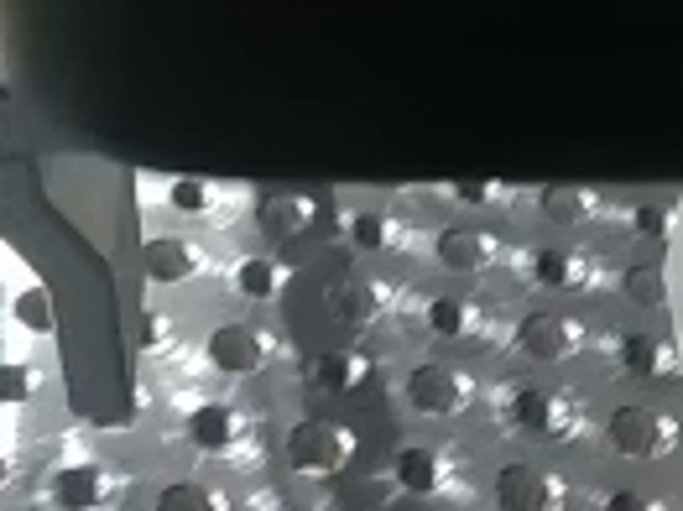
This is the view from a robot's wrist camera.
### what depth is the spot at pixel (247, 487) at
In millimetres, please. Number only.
205

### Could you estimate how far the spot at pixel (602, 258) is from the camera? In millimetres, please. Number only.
240

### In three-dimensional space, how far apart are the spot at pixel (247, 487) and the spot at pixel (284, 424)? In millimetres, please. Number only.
12

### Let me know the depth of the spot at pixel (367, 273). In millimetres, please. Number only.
234

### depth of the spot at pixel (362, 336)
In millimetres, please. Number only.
225

